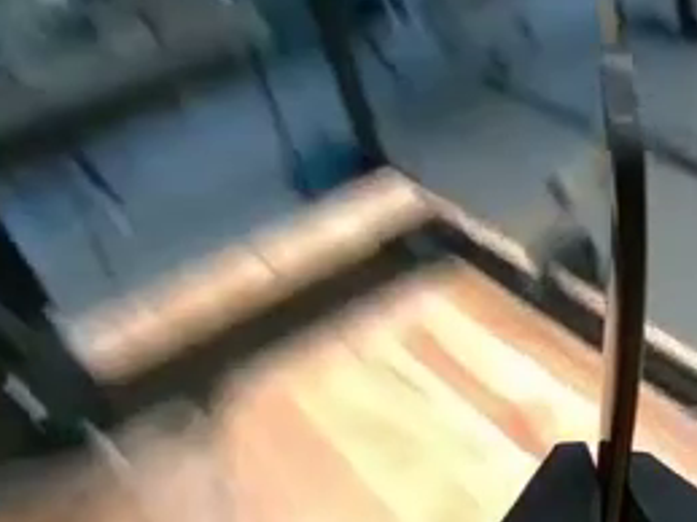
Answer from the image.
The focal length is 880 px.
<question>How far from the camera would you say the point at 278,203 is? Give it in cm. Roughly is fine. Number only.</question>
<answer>294</answer>
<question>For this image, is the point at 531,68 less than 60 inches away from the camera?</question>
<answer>No.</answer>
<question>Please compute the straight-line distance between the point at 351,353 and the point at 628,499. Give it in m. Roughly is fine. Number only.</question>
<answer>0.61</answer>
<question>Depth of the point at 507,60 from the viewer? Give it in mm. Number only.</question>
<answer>3600</answer>
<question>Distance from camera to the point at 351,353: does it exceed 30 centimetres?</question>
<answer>Yes.</answer>
